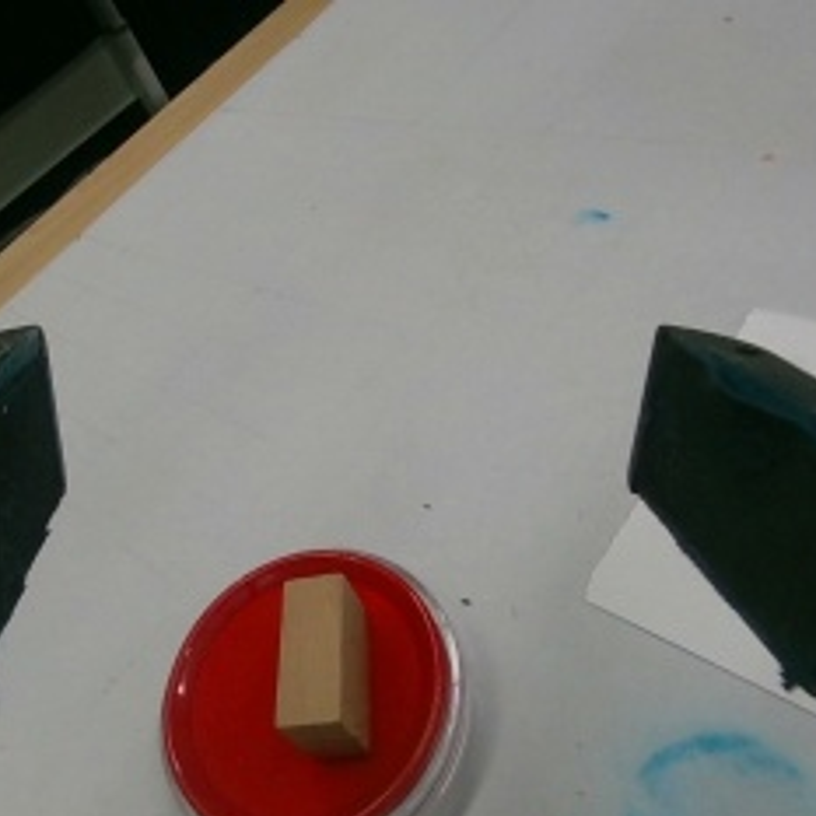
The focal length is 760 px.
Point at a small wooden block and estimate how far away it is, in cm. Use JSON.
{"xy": [320, 642], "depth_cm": 16.9}
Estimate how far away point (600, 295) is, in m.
0.25
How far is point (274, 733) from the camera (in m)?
0.19
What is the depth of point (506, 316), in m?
0.26
